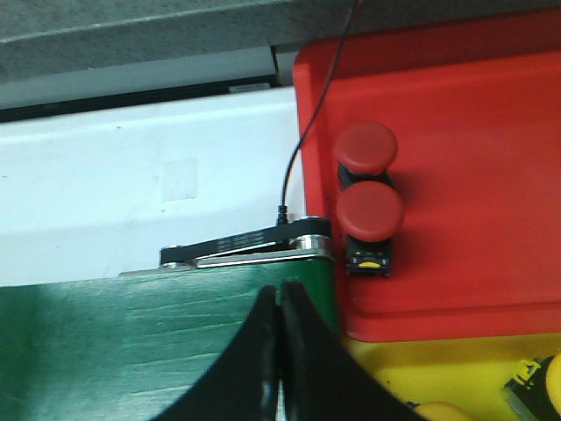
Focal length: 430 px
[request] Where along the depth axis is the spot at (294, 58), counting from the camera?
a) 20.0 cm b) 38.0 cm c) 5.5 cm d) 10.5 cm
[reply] b)
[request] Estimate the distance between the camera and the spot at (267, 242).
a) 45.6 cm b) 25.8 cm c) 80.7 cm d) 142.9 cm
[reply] b)
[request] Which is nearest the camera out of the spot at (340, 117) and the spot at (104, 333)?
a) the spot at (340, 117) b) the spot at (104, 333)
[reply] b)
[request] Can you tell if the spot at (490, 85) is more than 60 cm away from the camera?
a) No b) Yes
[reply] a)
